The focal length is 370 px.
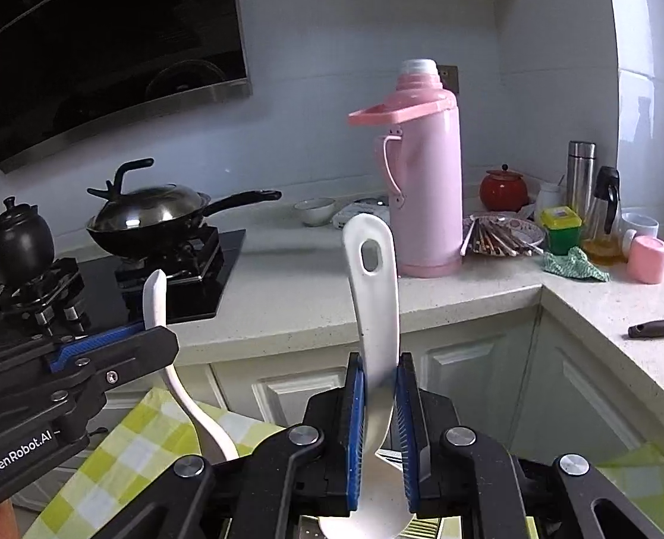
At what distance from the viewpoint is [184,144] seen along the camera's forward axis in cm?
98.2

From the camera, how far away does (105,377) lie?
0.398 feet

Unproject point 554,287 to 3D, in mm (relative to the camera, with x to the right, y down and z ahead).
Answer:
(373, 30, 538)

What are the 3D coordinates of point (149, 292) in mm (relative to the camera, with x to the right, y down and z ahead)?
(-89, 10, 162)

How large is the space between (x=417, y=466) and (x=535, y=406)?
739 mm

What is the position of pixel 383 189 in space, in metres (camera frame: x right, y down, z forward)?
(0.153, -0.244, 1.090)

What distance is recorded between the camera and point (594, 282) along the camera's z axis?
1.729 feet

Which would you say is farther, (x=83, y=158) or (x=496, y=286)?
(x=83, y=158)

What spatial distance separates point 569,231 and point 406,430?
0.69m

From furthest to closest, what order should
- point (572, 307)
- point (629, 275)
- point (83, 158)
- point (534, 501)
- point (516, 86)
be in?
point (83, 158) → point (516, 86) → point (629, 275) → point (572, 307) → point (534, 501)

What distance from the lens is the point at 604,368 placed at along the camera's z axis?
424 mm

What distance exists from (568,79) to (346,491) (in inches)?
36.72

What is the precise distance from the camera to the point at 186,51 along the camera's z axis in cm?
73.7

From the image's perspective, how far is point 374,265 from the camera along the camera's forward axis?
0.11m

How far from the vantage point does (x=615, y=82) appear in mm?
499

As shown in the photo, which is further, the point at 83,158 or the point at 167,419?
the point at 83,158

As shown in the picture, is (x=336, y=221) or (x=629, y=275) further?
(x=336, y=221)

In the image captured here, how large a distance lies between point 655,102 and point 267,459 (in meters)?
0.94

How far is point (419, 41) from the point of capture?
0.91 meters

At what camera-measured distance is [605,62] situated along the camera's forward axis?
0.51m

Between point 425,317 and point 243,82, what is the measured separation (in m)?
0.72

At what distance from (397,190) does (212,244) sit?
1.569 ft

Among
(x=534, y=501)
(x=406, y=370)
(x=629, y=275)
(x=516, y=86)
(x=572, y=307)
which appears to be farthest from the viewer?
(x=516, y=86)
